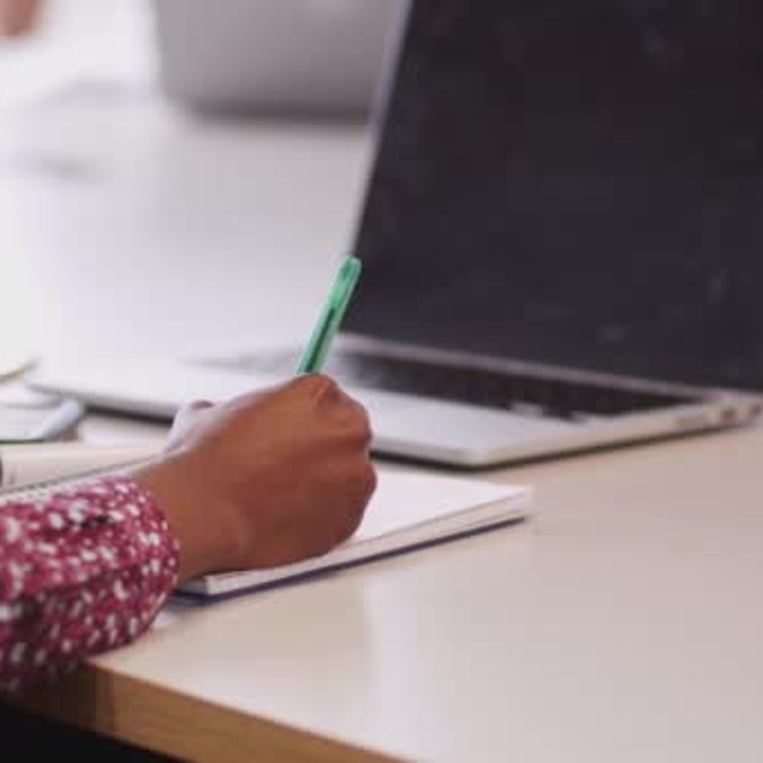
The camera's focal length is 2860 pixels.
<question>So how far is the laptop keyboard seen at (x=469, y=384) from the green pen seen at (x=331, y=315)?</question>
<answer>Around 31.9 centimetres.</answer>
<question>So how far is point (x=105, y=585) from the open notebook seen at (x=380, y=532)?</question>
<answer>Around 16.9 centimetres.</answer>
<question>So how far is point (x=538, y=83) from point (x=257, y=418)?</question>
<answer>Around 54.4 centimetres.</answer>
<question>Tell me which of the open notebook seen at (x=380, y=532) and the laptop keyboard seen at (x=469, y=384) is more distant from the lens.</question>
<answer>The laptop keyboard, I'd say.</answer>
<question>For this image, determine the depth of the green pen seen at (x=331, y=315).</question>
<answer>It's 129.5 centimetres away.</answer>
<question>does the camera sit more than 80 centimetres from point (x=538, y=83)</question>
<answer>Yep.</answer>
